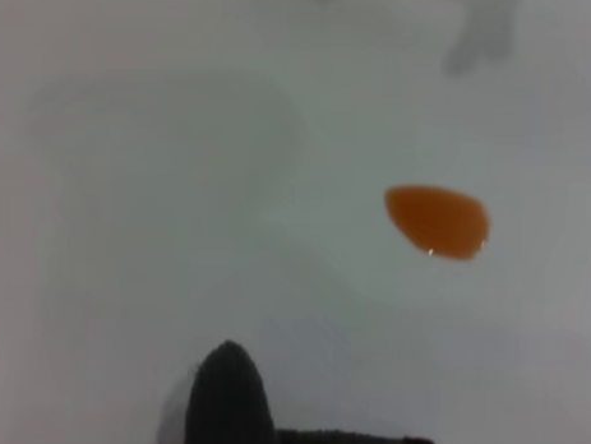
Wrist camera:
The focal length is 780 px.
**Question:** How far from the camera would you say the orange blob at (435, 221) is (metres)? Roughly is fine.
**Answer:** 0.30 m.

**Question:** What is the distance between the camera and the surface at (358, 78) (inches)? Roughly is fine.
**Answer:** 13 in.

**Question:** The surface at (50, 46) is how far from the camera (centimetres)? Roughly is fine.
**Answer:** 30 cm.

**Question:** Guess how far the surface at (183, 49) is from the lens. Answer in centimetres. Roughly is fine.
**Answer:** 32 cm.

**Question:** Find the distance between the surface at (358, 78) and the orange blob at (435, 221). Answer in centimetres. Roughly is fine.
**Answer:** 8 cm.

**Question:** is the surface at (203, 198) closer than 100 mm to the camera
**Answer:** Nope.

